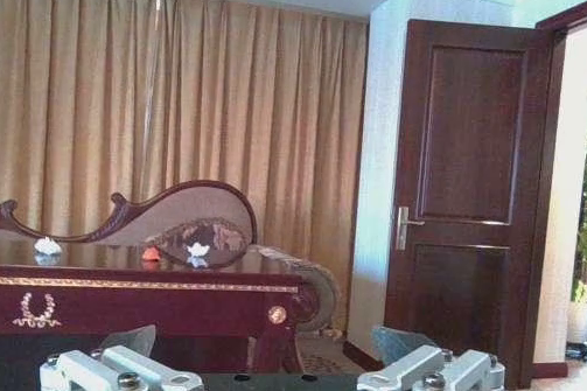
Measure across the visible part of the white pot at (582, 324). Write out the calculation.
Real size ≈ 28.9 cm
Edge pixels: (582, 302), (582, 342)
Apparent size = 342 − 302 = 40 px
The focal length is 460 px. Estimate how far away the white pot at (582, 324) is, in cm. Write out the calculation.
Distance from the camera = focal length × real size ÷ apparent size = 460 × 28.9 ÷ 40 = 332.4 cm
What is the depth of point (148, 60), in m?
3.042
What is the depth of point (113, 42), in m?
2.991
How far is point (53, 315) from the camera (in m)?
0.990
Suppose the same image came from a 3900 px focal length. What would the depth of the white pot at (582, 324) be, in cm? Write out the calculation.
Distance from the camera = focal length × real size ÷ apparent size = 3900 × 28.9 ÷ 40 = 2817.8 cm
